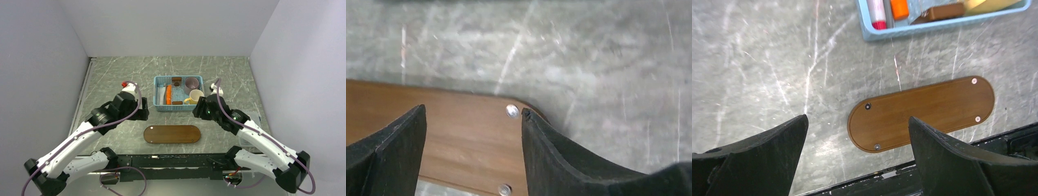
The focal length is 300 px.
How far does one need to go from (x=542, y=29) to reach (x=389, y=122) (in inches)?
7.73

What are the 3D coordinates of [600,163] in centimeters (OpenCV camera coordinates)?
(2.2, 1.7, 8.4)

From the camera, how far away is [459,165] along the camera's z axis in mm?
303

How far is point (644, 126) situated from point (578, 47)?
3.58 inches

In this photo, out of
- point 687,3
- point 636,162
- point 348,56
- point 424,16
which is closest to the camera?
point 687,3

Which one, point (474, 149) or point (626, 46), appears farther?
point (474, 149)

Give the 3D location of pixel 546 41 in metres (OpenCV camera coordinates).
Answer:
(0.026, -0.055, 0.288)

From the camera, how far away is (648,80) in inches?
10.66

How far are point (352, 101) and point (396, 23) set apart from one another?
10.8 cm

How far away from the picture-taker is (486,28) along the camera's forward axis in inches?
11.93

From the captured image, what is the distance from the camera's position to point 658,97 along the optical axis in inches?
10.67

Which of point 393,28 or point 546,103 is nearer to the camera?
point 546,103

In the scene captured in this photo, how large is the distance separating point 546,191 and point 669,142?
0.224 m

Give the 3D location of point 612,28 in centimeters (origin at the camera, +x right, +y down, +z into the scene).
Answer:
(8.3, -6.2, 27.2)

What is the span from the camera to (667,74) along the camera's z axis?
0.874ft

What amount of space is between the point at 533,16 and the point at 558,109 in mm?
94

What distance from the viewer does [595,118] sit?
287mm

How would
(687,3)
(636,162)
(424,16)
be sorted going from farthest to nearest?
(424,16) → (636,162) → (687,3)

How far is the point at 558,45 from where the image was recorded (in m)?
0.286

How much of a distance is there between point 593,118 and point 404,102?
0.195 metres

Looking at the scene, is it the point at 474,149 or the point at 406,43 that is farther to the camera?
the point at 406,43

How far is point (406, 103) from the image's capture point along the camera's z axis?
31.0 centimetres

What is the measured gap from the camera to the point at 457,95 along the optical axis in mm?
292
